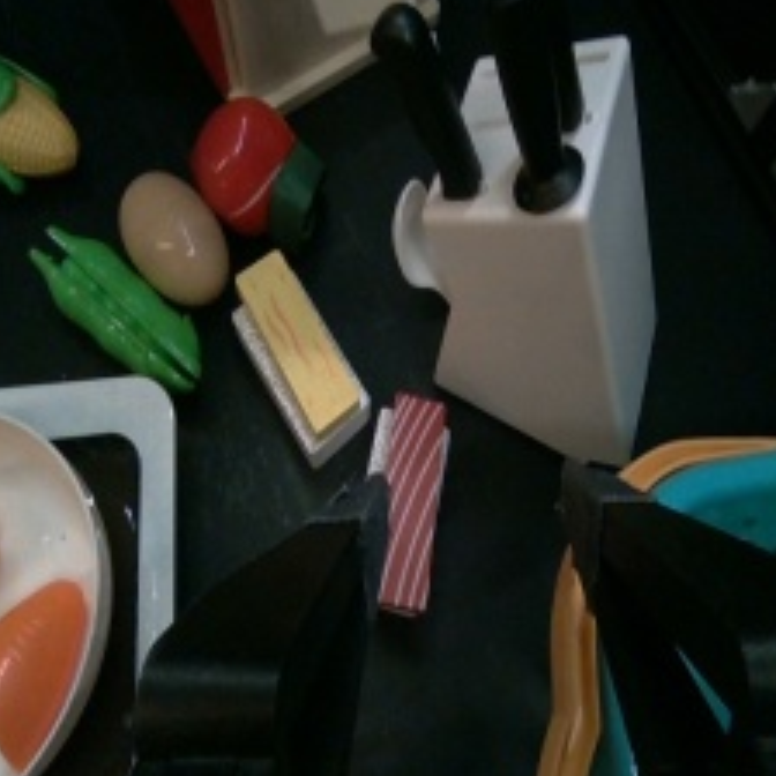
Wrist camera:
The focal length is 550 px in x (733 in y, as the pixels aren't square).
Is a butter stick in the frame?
yes
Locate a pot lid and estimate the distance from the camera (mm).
No pot lid in view, so I can't say.
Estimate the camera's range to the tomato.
The tomato sits about 289 mm away.
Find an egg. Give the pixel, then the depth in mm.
(168, 233), 277 mm
